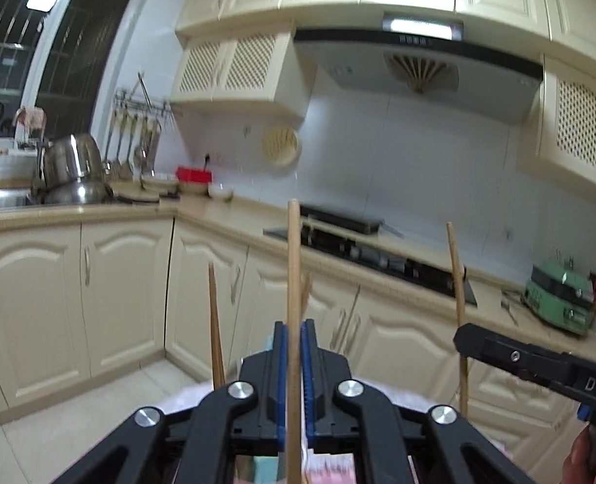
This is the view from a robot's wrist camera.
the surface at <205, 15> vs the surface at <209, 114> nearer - the surface at <205, 15>
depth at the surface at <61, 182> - 2.9 feet
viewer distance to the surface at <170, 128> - 5.3 feet
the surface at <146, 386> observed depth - 3.7 feet
